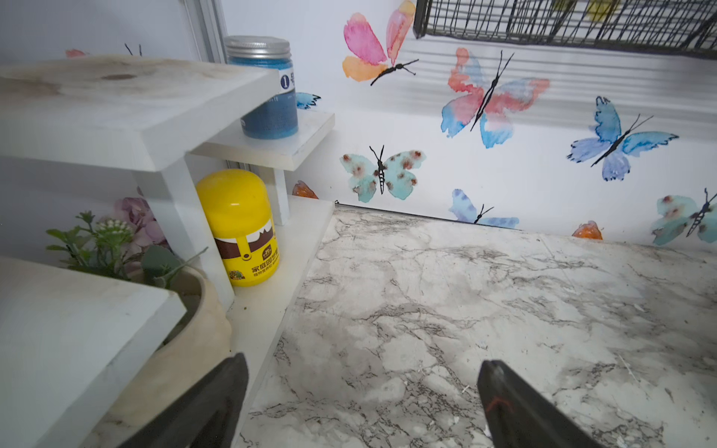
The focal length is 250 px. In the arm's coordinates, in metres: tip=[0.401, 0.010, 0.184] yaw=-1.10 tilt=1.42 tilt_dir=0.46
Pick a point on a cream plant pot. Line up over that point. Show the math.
Cream plant pot: at (198, 349)
Where the gripper would land: below the image
Offset right in the image ≈ -0.117 m
Offset up in the image ≈ 0.056 m
Image right, in the arm's axes = (cos(yaw), sin(yaw)) = (cos(-1.10), sin(-1.10)) = (0.454, -0.891)
Image up, in the arm's axes = (-sin(yaw), cos(yaw)) = (0.891, 0.454)
Move = offset right × image right + offset up × image up = -0.117 × (0.454, -0.891) + 0.056 × (0.891, 0.454) = (-0.003, 0.130) m
Target = tip + move = (0.401, 0.010) + (-0.003, 0.130) = (0.398, 0.140) m
Length of the move = √((-0.003)² + 0.130²) = 0.130 m
Already lined up (within 0.02 m)? 0.130 ≥ 0.02, so no
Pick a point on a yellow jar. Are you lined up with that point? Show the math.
Yellow jar: at (232, 190)
Where the gripper would land: below the image
Offset right in the image ≈ -0.127 m
Offset up in the image ≈ 0.176 m
Image right, in the arm's axes = (cos(yaw), sin(yaw)) = (cos(-1.10), sin(-1.10)) = (0.454, -0.891)
Image up, in the arm's axes = (-sin(yaw), cos(yaw)) = (0.891, 0.454)
Move = offset right × image right + offset up × image up = -0.127 × (0.454, -0.891) + 0.176 × (0.891, 0.454) = (0.099, 0.193) m
Target = tip + move = (0.401, 0.010) + (0.099, 0.193) = (0.500, 0.203) m
Length of the move = √(0.099² + 0.193²) = 0.217 m
Lined up (within 0.02 m)? 0.217 ≥ 0.02, so no
